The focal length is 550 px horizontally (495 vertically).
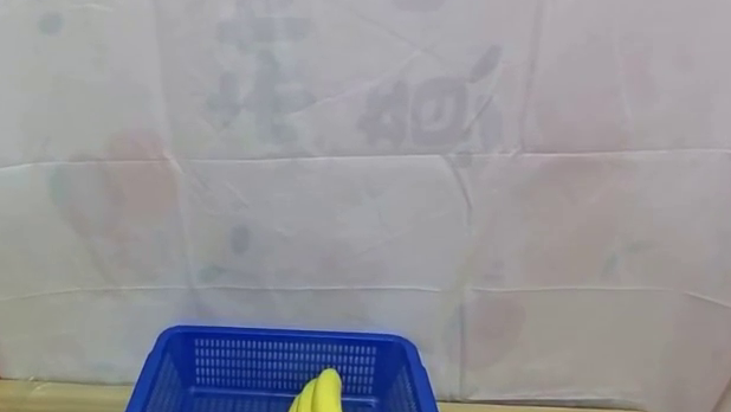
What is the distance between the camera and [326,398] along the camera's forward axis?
64.5 centimetres

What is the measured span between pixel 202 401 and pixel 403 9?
22.87 inches

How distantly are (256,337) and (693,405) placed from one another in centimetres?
54.0

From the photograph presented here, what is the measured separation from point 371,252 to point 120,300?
13.41 inches

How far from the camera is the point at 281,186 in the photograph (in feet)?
2.089

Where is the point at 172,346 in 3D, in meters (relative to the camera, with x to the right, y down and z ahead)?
(-0.258, 0.211, 0.697)

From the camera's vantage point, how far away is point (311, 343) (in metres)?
0.747

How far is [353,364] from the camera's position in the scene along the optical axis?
759mm

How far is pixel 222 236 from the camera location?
66.0 centimetres

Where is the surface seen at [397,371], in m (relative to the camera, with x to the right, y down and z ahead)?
(0.043, 0.242, 0.728)

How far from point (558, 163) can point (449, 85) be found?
154mm

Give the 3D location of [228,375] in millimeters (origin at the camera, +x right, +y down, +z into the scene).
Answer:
(-188, 265, 735)

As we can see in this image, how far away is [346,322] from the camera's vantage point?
29.15 inches

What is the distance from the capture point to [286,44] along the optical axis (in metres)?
0.559

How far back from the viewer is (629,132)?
0.648m

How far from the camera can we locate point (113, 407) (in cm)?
67.7
